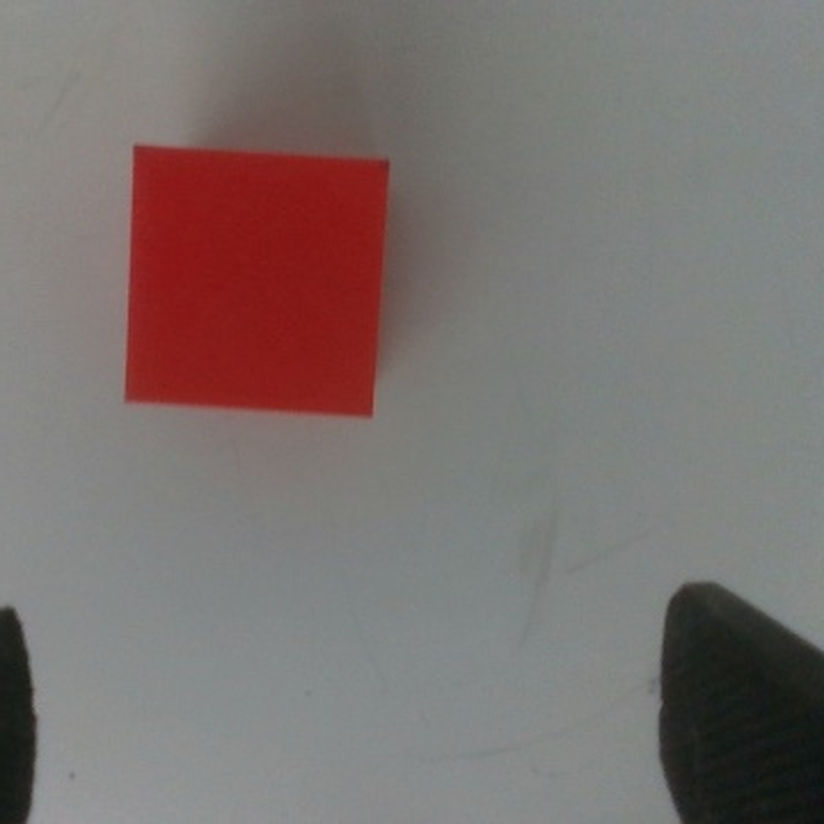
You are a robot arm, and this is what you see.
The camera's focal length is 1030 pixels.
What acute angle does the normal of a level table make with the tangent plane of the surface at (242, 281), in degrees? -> 87 deg.
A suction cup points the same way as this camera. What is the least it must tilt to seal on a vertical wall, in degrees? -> 83 deg.
